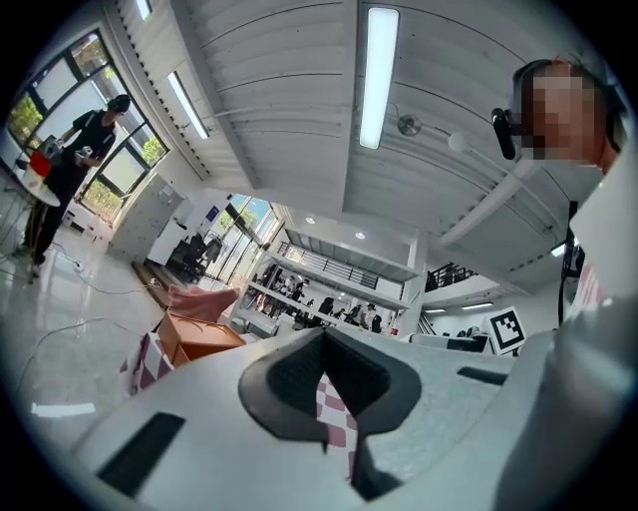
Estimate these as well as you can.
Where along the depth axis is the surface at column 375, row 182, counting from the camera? Its depth is about 203cm.
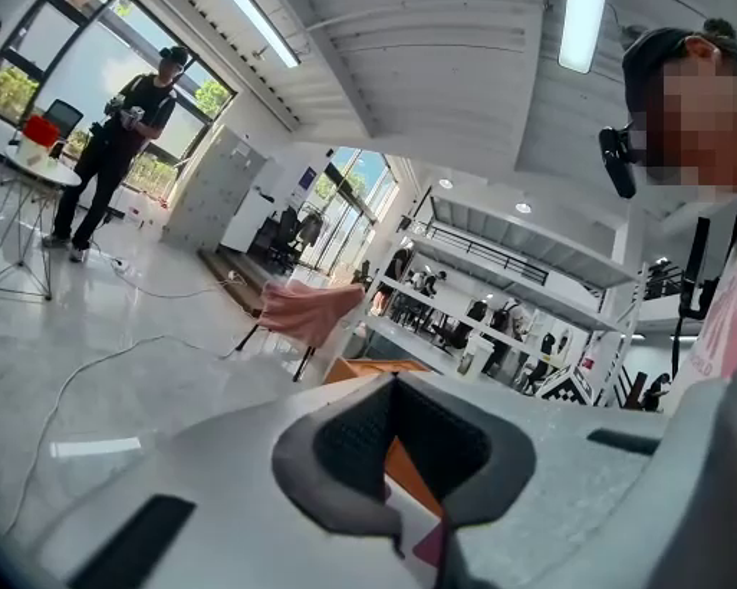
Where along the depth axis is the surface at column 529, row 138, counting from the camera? Its depth is about 150cm.
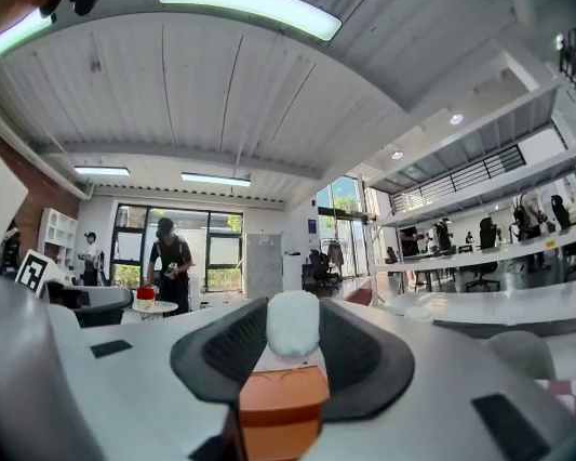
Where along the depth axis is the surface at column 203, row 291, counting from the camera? Its depth is about 398cm.
